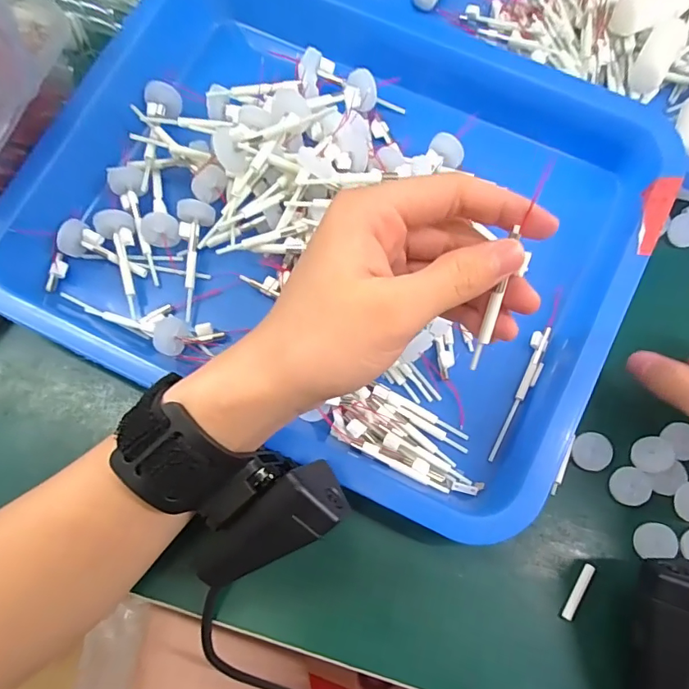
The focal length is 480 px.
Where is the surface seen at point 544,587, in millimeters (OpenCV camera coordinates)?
(105, 127, 223)

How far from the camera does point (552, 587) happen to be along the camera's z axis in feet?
0.73

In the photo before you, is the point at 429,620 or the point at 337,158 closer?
the point at 429,620

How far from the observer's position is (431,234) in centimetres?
20.5

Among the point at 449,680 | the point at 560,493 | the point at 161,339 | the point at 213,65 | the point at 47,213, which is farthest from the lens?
the point at 213,65

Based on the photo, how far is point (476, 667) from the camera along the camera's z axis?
0.21 m

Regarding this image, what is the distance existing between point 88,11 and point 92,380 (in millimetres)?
255

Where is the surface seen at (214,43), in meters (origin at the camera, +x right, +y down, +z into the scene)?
(-0.082, -0.193, 0.362)

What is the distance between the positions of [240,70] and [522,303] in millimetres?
292

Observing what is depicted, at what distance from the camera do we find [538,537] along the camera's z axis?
23.3 cm

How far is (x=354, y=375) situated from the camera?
0.573 feet

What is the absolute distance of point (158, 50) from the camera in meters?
0.34

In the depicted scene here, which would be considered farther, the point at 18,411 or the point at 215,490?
the point at 18,411

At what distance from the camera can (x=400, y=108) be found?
32.6 cm

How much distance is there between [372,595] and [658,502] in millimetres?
165

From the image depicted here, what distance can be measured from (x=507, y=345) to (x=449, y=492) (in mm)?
90

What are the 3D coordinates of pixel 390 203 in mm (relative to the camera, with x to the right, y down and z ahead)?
(18, -49, 182)

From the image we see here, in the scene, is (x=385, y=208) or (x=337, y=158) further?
(x=337, y=158)

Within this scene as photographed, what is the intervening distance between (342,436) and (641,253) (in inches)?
7.32

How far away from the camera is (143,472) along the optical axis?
0.588 feet

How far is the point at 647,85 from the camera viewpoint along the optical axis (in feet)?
1.03

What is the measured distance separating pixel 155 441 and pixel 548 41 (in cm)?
34.4

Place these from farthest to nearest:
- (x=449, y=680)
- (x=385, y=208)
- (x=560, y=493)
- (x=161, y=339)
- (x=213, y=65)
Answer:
(x=213, y=65) → (x=161, y=339) → (x=560, y=493) → (x=449, y=680) → (x=385, y=208)
